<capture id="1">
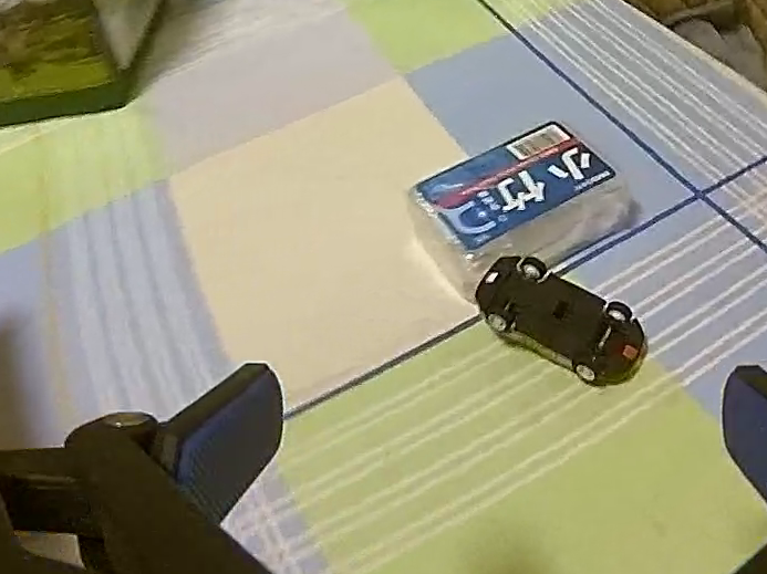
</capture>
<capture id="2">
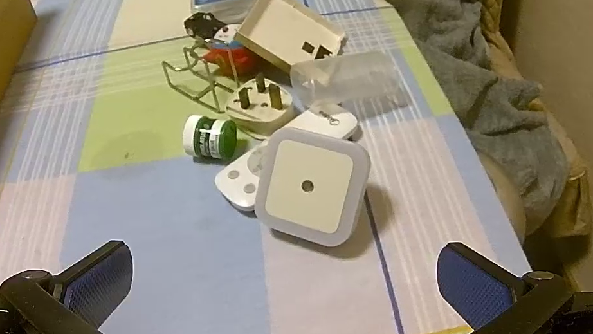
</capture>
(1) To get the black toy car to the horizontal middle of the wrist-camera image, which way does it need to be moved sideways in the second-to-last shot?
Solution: left
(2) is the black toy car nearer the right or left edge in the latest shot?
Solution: left
